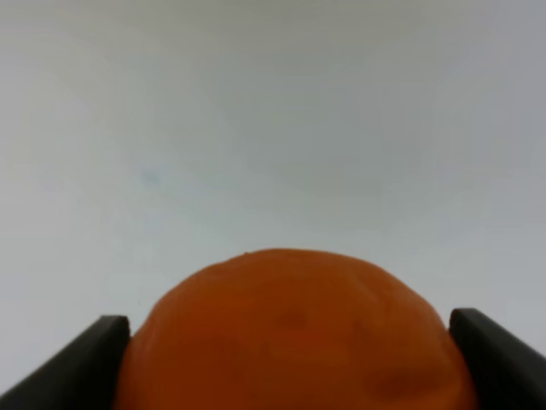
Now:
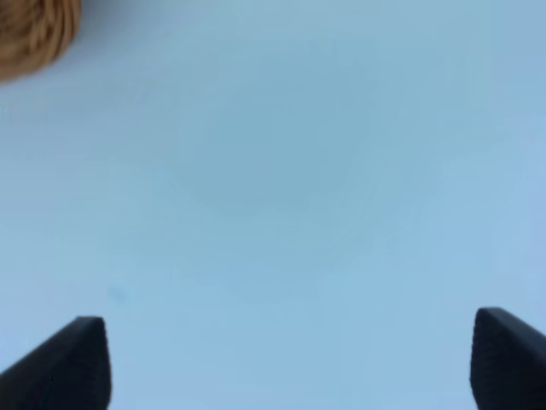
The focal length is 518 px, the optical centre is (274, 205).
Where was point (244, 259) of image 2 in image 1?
[480, 293]
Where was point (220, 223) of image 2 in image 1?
[467, 242]
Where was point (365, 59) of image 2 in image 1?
out of view
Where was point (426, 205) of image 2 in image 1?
out of view
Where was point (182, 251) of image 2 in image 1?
[410, 261]
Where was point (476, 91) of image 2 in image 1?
out of view
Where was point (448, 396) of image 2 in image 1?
out of view
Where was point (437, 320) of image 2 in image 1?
out of view
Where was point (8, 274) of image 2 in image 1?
[203, 224]
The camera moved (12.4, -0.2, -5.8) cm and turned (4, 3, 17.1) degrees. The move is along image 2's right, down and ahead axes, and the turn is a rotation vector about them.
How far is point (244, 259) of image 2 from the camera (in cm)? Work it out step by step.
In image 1: (480, 293)
Lens distortion: small
With the camera's turn undone = (480, 293) rotated by (-4, -3, -17.1) degrees = (473, 268)
Shift in x = 473 - 244 = 229 px
Pixels from centre = 473 - 274 = 199 px
Depth = (focal length · move right - pixels from centre · move ahead) / shift = (518 · 12.4 - 199 · (-5.8)) / 229 = (6423.2 - (-1154.2)) / 229 = 7577.4 / 229 = 33.1 cm
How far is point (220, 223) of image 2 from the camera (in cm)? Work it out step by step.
In image 1: (467, 242)
Lens distortion: small
With the camera's turn undone = (467, 242) rotated by (-4, -3, -17.1) degrees = (445, 223)
Shift in x = 445 - 220 = 225 px
Pixels from centre = 445 - 274 = 171 px
Depth = (focal length · move right - pixels from centre · move ahead) / shift = (518 · 12.4 - 171 · (-5.8)) / 225 = (6423.2 - (-991.8)) / 225 = 7415 / 225 = 33.0 cm
